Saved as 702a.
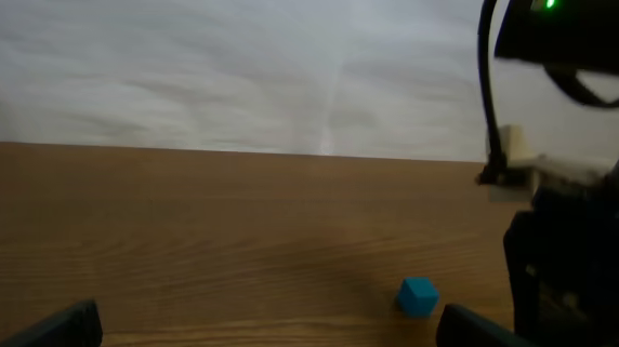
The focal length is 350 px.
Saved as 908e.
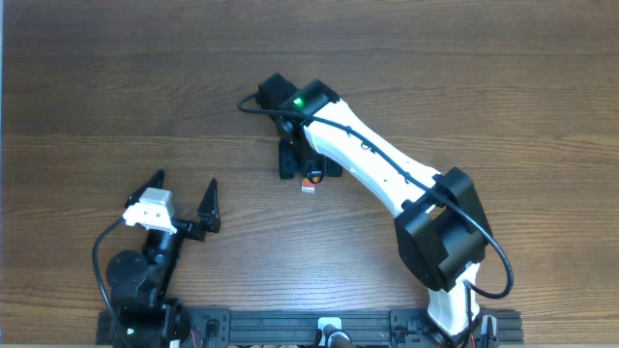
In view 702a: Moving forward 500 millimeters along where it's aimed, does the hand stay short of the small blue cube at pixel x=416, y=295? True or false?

False.

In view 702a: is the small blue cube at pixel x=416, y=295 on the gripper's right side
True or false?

True.

